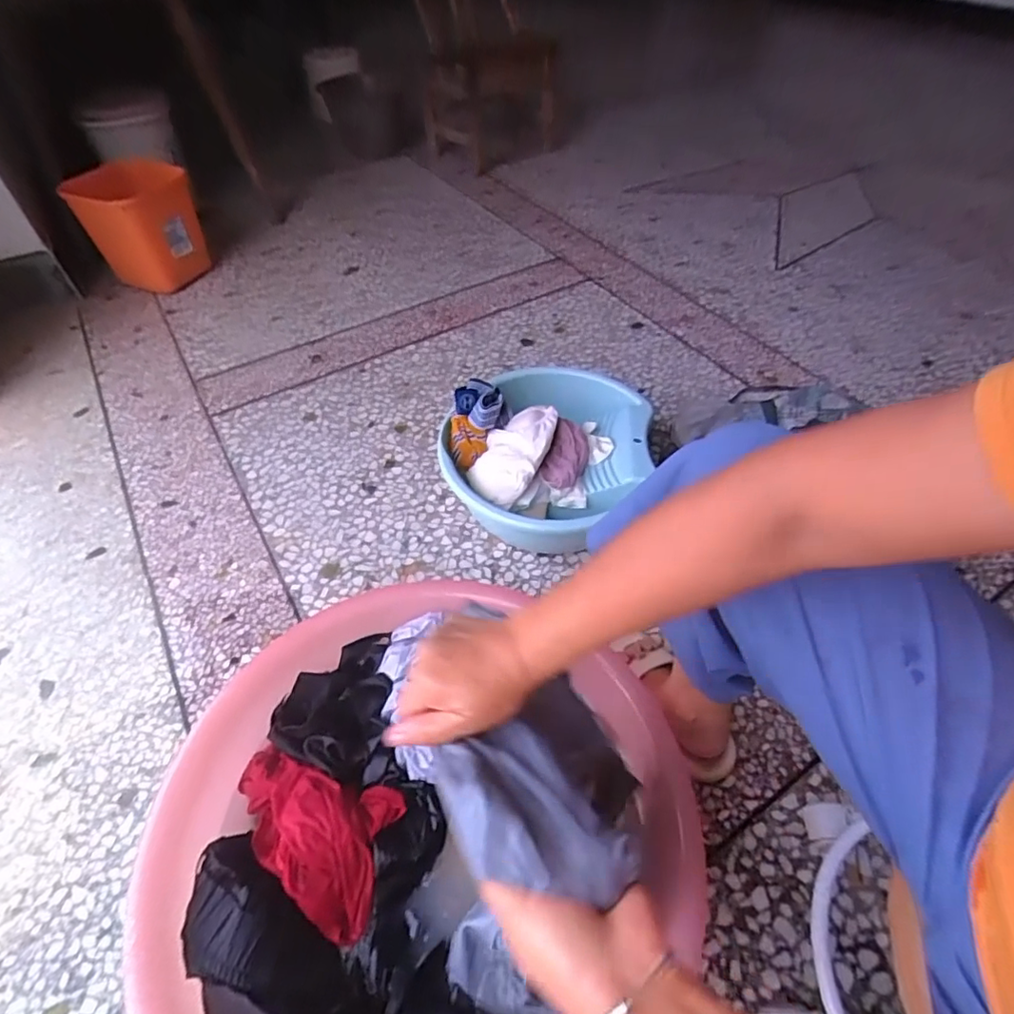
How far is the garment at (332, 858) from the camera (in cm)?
54.2
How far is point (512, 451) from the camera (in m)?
0.844
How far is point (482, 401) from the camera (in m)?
0.878
